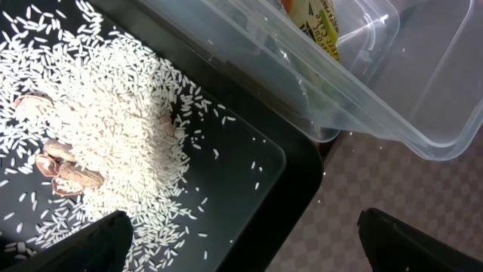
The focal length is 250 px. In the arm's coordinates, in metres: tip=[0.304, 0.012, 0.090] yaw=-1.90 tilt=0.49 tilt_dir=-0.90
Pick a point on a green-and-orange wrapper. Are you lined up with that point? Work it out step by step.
Green-and-orange wrapper: at (321, 26)
Going straight down, the gripper lands at: (206, 173)
Offset right in the picture ≈ 0.079 m
Offset up in the picture ≈ 0.112 m
Picture right, in the arm's axes = (cos(yaw), sin(yaw)) = (cos(-1.90), sin(-1.90)) = (-0.323, -0.946)
Picture up, in the arm's axes = (-sin(yaw), cos(yaw)) = (0.946, -0.323)
Move = offset right × picture right + offset up × picture up = 0.079 × (-0.323, -0.946) + 0.112 × (0.946, -0.323) = (0.080, -0.111) m
Target = tip + move = (0.304, 0.012) + (0.080, -0.111) = (0.384, -0.099) m
Distance to move = √(0.080² + (-0.111)²) = 0.137 m
Lined up (within 0.02 m)? 0.137 ≥ 0.02, so no
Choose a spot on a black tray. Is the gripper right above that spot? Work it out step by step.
Black tray: at (256, 143)
Going straight down, the gripper lands at: (206, 173)
Offset right in the picture ≈ 0.041 m
Offset up in the picture ≈ 0.023 m
Picture right, in the arm's axes = (cos(yaw), sin(yaw)) = (cos(-1.90), sin(-1.90)) = (-0.323, -0.946)
Picture up, in the arm's axes = (-sin(yaw), cos(yaw)) = (0.946, -0.323)
Move = offset right × picture right + offset up × picture up = 0.041 × (-0.323, -0.946) + 0.023 × (0.946, -0.323) = (0.009, -0.046) m
Target = tip + move = (0.304, 0.012) + (0.009, -0.046) = (0.313, -0.034) m
Distance to move = √(0.009² + (-0.046)²) = 0.047 m
Lined up (within 0.02 m)? 0.047 ≥ 0.02, so no
